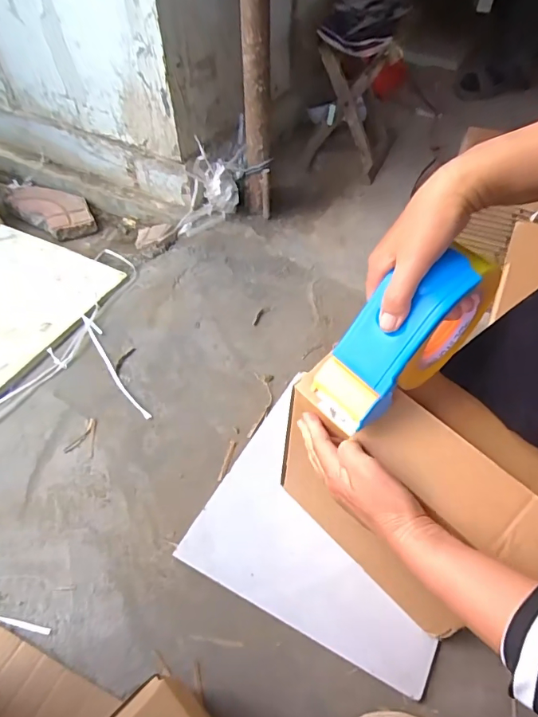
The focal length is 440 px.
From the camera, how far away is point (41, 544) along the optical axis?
0.569 meters

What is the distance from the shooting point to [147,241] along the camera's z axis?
0.955 m

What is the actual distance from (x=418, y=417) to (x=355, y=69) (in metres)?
1.148

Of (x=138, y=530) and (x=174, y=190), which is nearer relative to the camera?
(x=138, y=530)

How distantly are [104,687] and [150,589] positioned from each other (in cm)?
10.6

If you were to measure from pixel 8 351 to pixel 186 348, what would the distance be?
1.005ft

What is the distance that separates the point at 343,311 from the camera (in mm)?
840

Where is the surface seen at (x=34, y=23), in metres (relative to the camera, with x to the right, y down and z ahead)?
(-0.420, -0.597, 0.894)

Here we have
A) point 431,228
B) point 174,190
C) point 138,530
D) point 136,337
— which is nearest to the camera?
point 431,228

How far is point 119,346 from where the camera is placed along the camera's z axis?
788mm

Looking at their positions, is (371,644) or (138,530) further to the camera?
(138,530)

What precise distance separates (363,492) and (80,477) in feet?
1.501

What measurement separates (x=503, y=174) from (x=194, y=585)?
20.89 inches

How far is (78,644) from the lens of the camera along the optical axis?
492 millimetres

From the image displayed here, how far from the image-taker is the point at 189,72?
85.5cm

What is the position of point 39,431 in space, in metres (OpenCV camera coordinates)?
(-0.343, 0.113, 0.675)

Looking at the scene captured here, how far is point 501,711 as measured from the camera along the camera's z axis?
42.7 centimetres

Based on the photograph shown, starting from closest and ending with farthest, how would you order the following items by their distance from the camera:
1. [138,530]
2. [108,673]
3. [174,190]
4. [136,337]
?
[108,673] < [138,530] < [136,337] < [174,190]

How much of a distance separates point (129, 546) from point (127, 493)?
0.250 ft

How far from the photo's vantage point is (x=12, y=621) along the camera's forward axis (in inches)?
20.08

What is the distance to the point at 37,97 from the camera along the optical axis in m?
1.016

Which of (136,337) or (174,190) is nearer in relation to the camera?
(136,337)

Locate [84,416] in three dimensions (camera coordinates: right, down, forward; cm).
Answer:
(-28.3, 9.2, 69.2)
